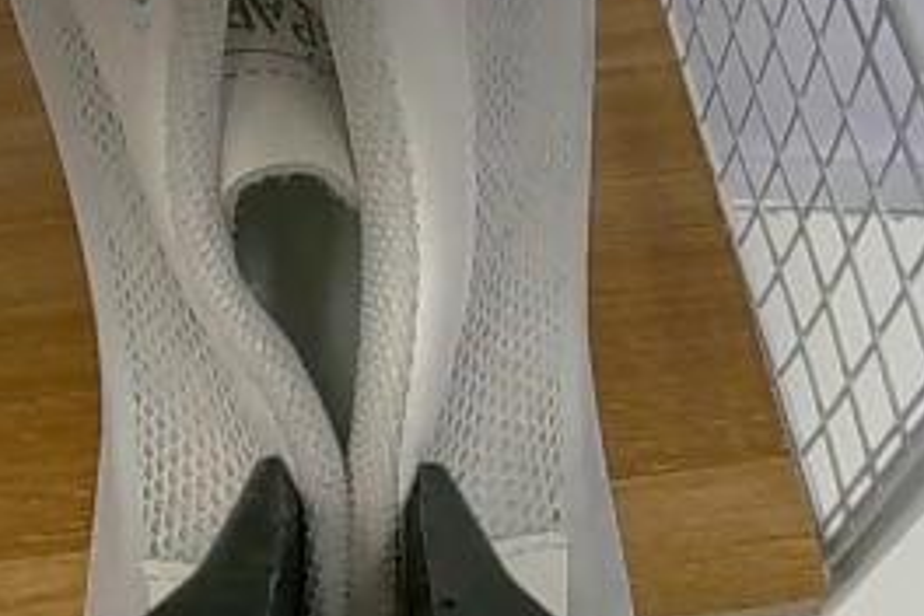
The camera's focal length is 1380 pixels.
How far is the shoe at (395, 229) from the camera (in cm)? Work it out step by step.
Real size ≈ 5.4 cm
Edge pixels: (88, 267), (585, 206)
Size in the image = √((585 − 88)² + (267 − 206)²) = 501 px
Depth = focal length × real size / size in the image = 1380 × 5.4 / 501 = 14.9 cm
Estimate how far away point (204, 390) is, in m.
0.139
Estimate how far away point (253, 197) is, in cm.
15.1
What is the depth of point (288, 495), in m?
0.133
